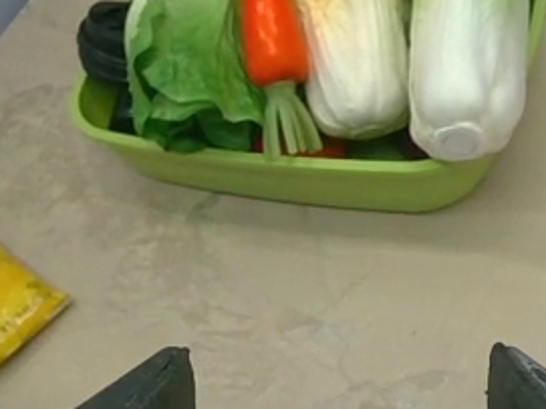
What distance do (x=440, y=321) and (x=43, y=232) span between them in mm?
348

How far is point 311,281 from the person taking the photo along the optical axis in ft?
1.889

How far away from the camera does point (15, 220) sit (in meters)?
0.703

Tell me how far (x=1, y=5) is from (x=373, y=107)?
57.1 centimetres

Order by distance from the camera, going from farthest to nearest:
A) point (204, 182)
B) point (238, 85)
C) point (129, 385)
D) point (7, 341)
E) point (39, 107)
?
1. point (39, 107)
2. point (204, 182)
3. point (7, 341)
4. point (238, 85)
5. point (129, 385)

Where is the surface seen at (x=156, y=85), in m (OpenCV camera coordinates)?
(-0.074, -0.075, 0.525)

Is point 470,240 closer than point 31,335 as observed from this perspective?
Yes

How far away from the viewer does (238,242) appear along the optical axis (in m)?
0.618

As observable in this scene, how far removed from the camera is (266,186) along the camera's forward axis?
23.57 inches

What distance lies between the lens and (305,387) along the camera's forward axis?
52.3 centimetres

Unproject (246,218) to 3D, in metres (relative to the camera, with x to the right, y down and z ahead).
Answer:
(-0.020, 0.012, 0.630)

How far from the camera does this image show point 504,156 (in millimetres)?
596

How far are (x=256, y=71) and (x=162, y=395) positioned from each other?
43.0 cm

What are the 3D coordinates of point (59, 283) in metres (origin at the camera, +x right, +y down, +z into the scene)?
(-0.169, 0.063, 0.644)

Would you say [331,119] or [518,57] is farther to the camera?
[331,119]

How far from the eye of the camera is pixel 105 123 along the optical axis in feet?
2.146

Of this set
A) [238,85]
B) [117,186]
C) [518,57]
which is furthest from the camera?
[117,186]

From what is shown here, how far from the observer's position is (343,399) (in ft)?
1.672

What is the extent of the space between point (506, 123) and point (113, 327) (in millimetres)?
323

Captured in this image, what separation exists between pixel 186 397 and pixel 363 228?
0.460 m

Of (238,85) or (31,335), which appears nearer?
(238,85)

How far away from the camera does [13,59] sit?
85.5 cm

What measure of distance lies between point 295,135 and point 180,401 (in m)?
0.409
